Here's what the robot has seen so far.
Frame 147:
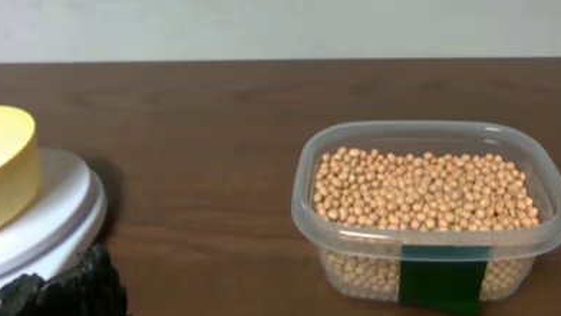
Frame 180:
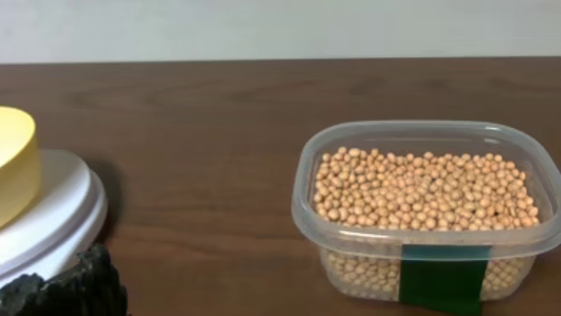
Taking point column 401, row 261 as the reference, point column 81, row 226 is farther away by 8.6 centimetres.
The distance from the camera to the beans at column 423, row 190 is 28.8 centimetres.
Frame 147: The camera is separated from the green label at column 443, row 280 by 26.1 centimetres.
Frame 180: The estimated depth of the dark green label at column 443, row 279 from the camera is 26.0 centimetres.
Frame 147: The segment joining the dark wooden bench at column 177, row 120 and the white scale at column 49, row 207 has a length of 18.8 centimetres.
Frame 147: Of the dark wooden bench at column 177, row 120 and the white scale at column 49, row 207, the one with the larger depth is the dark wooden bench.
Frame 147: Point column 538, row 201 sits 25.9 centimetres from the camera.
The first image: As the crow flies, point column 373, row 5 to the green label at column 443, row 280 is 40.3 centimetres.
